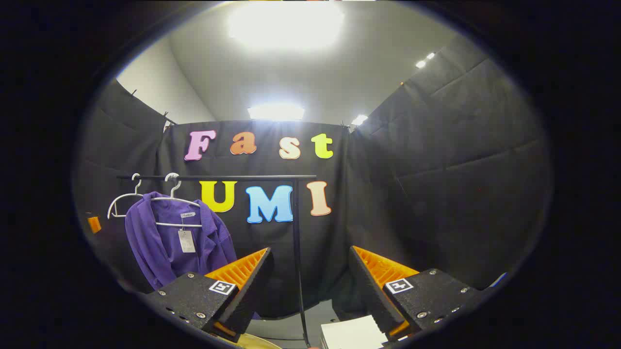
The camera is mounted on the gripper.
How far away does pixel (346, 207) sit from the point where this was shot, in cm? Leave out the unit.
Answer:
119.6
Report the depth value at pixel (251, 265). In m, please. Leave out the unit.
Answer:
0.105
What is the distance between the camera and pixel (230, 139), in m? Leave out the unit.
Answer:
1.196
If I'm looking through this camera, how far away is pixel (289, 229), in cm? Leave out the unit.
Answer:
110.9
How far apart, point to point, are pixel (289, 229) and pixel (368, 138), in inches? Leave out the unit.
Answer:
39.8
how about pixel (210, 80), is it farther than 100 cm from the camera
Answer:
yes
